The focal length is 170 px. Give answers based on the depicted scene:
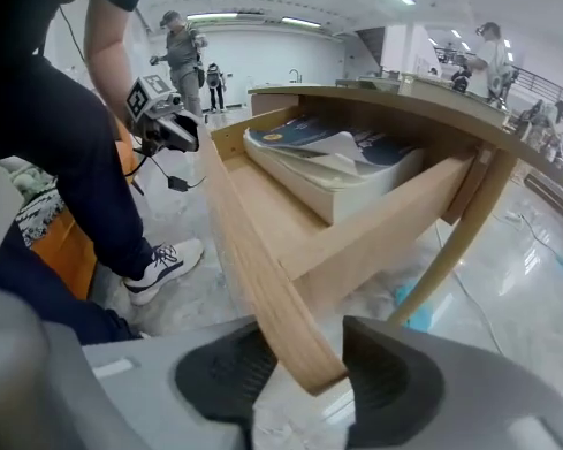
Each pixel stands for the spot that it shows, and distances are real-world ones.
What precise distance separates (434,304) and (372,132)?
50.9 centimetres

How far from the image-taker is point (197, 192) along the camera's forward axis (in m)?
0.905

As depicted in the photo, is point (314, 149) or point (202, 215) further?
point (202, 215)

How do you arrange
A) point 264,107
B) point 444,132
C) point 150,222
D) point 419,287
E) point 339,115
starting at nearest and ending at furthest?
1. point 444,132
2. point 419,287
3. point 339,115
4. point 264,107
5. point 150,222

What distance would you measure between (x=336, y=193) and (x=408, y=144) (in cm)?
14.1

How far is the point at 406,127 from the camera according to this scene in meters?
0.176

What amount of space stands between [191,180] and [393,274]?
3.813 feet

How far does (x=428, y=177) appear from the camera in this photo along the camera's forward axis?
10.5 cm

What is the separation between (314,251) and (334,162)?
0.113 m

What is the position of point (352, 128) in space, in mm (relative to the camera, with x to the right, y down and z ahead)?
(112, -161, 249)

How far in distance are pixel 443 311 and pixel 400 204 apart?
1.742 ft

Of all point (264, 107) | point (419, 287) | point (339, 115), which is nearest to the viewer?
point (419, 287)

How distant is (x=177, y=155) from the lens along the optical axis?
1.435 metres

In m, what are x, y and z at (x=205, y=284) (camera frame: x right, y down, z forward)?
(-0.234, 0.179, 0.502)

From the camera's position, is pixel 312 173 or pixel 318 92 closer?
pixel 312 173

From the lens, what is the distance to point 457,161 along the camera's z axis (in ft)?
0.363

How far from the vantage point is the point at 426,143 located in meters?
0.161

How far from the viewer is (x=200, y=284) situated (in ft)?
1.648

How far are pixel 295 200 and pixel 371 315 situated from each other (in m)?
0.380

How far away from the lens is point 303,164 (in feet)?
0.619

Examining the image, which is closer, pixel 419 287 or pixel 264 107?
pixel 419 287

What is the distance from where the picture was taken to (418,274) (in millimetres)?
450

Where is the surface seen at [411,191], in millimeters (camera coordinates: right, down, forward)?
(91, -25, 101)
